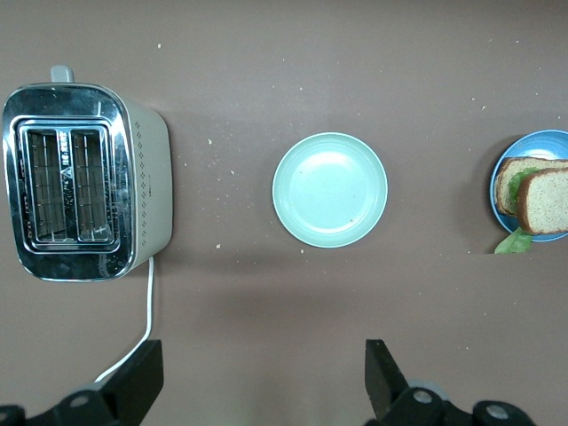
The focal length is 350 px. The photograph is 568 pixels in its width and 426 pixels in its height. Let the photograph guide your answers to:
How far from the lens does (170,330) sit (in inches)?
25.16

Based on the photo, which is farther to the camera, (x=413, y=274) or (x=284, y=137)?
(x=413, y=274)

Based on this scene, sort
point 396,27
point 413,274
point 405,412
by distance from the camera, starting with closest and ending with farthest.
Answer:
point 405,412 → point 396,27 → point 413,274

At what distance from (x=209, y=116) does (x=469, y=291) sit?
57.7 cm

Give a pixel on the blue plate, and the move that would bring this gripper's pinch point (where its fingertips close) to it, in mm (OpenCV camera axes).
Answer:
(533, 142), offset (450, -195, 442)

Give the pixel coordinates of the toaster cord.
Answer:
(149, 304)

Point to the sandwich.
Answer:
(543,198)

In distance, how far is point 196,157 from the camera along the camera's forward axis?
59.8 centimetres

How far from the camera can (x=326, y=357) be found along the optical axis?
25.84 inches

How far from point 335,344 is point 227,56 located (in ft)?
1.818

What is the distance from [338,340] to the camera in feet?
2.140

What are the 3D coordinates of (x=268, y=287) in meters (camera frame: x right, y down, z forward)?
(-0.034, 0.131, 0.634)

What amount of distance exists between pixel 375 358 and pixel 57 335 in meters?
0.701

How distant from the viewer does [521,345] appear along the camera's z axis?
0.667m

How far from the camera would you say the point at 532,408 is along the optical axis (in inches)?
27.03

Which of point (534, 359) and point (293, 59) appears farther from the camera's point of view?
point (534, 359)

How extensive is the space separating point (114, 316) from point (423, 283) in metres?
0.579

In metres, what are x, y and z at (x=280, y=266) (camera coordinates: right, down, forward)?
(-0.013, 0.091, 0.629)

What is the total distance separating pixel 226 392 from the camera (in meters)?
0.660

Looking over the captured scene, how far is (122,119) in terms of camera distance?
41.4 centimetres
